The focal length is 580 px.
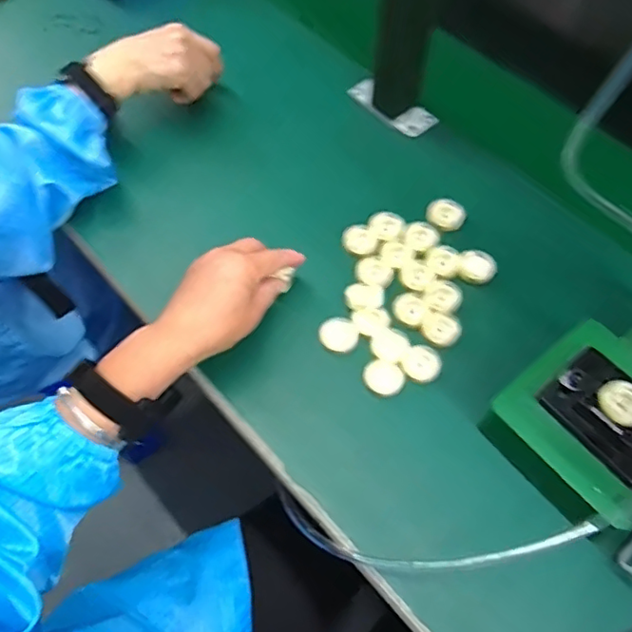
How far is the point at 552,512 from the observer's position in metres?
0.426

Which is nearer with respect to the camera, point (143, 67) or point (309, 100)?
point (143, 67)

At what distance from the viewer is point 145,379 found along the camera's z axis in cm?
43.1

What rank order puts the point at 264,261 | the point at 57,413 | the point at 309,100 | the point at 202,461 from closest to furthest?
1. the point at 57,413
2. the point at 264,261
3. the point at 309,100
4. the point at 202,461

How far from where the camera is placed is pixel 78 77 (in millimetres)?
572

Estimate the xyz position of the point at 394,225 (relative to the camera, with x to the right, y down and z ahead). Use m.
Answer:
(0.078, -0.089, 0.576)

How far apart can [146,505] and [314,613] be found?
1.890 ft

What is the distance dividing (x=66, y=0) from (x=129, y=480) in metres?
0.848

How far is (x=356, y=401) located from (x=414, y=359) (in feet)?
0.223

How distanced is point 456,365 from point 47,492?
342mm

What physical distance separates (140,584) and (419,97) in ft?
1.965

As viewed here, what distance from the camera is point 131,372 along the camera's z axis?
435 mm

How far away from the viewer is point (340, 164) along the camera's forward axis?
0.699m

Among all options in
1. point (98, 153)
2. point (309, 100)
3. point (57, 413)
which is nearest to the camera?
point (57, 413)

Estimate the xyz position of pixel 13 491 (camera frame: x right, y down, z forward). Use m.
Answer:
(-0.200, 0.116, 0.382)

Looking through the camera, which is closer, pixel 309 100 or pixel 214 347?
pixel 214 347

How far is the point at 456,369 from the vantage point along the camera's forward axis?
51.6cm

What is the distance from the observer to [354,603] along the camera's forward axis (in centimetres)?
68.1

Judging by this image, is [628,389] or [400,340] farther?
[400,340]

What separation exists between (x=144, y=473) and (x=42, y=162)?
79.1 cm

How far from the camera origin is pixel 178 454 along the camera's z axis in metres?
1.175

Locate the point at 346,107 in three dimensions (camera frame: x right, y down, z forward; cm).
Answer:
(3.5, -24.2, 68.3)

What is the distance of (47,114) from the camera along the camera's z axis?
0.548 m
